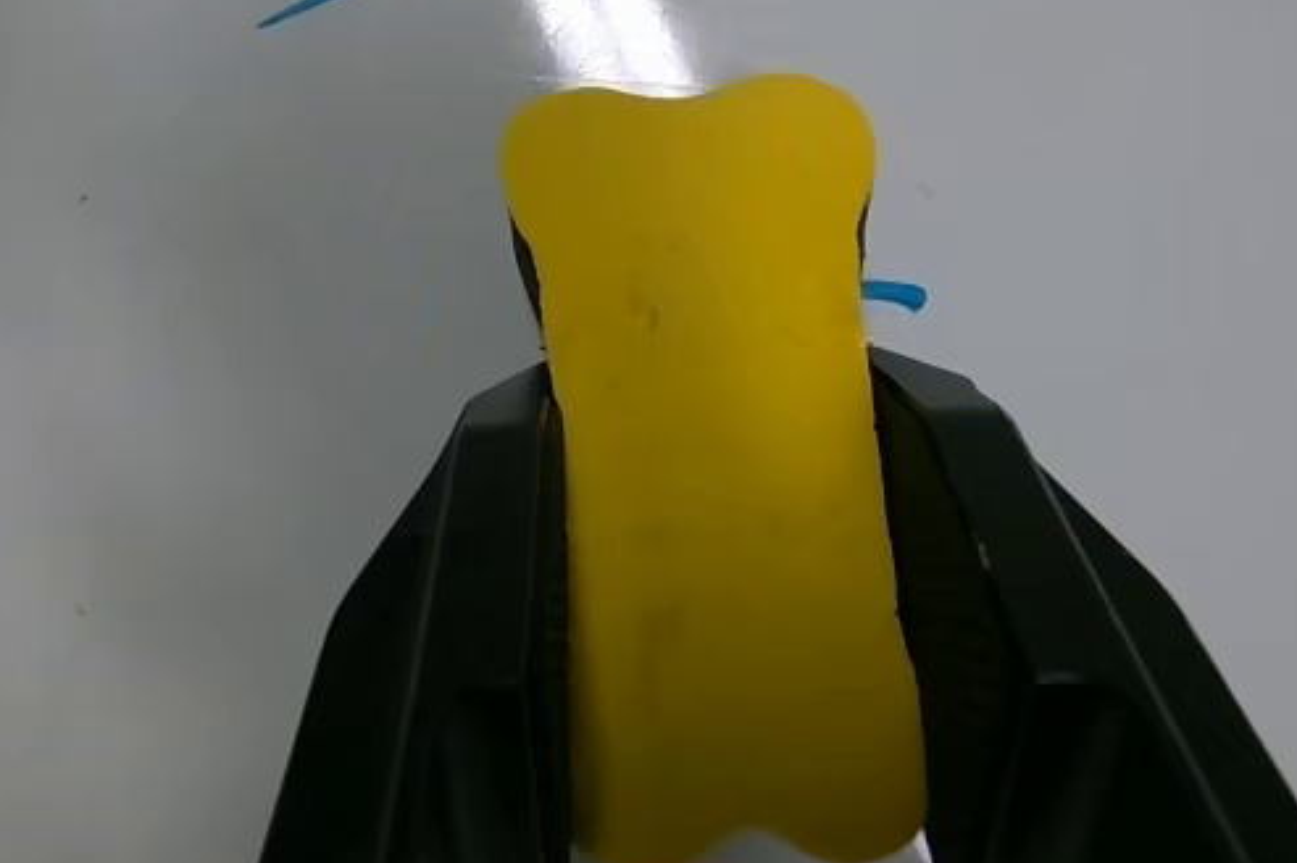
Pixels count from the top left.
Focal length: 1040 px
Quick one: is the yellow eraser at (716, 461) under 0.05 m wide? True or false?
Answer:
true
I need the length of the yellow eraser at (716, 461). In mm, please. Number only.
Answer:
59
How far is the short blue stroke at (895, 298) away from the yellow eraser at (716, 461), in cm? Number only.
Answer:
5.4
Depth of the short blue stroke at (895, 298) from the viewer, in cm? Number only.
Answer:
12.5
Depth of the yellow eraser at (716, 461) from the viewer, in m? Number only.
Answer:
0.080
